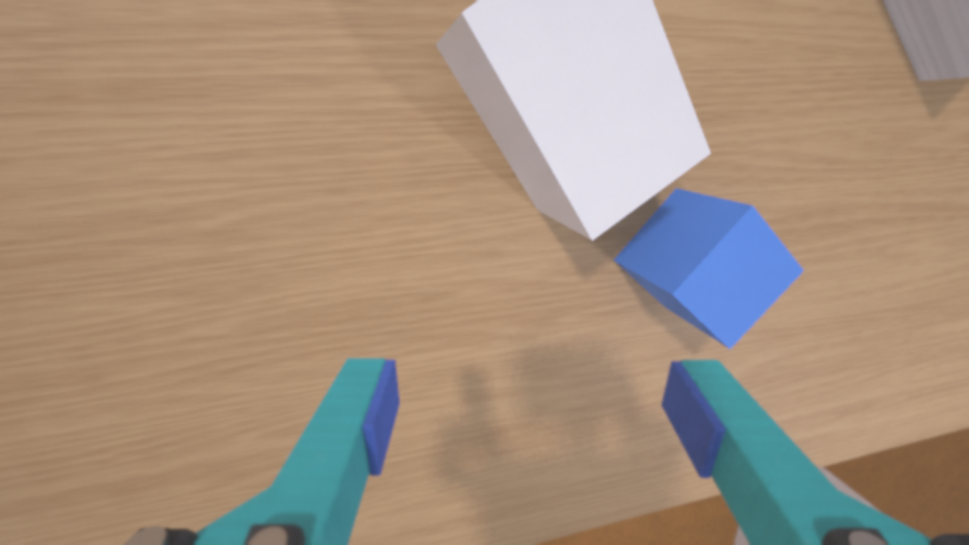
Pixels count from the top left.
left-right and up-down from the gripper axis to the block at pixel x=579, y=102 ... right by 0.7 inches; up by 2.2 inches
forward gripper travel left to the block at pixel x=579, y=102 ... 2.3 inches
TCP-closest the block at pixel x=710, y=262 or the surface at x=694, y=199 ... the block at pixel x=710, y=262
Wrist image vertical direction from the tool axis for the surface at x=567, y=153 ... up
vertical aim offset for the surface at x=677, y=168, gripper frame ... up by 1.3 inches
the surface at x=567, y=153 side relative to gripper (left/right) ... right
